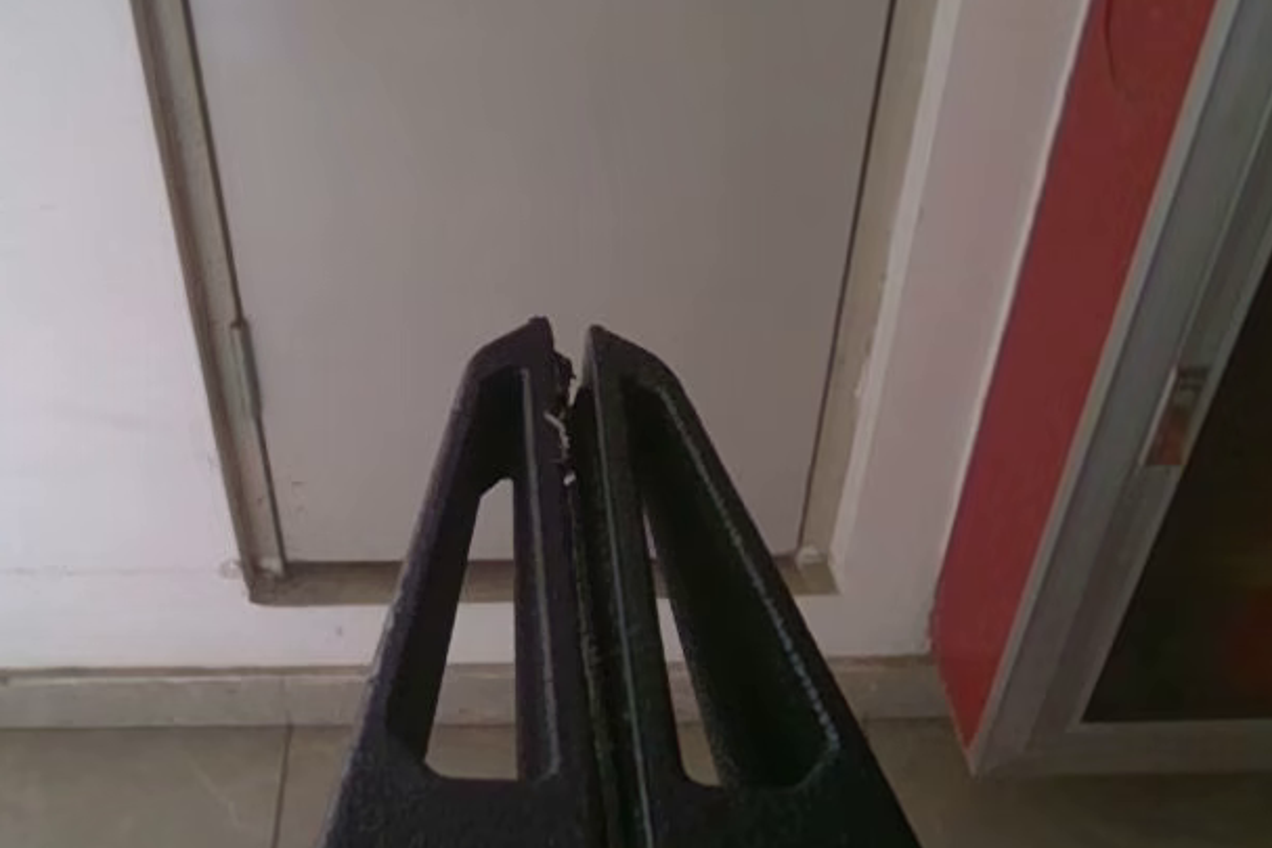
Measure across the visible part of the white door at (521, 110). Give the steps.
Physical size: about 49.4 cm
Endpoints: (208, 110), (868, 110)
Apparent size = 868 - 208 = 660 px
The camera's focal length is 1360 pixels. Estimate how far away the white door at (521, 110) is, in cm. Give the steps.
Depth = focal length * physical size / apparent size = 1360 * 49.4 / 660 = 101.8 cm
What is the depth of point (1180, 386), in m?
0.890
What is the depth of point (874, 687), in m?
1.374
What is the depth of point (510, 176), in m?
1.054
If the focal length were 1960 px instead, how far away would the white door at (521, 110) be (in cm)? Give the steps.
Depth = focal length * physical size / apparent size = 1960 * 49.4 / 660 = 146.7 cm
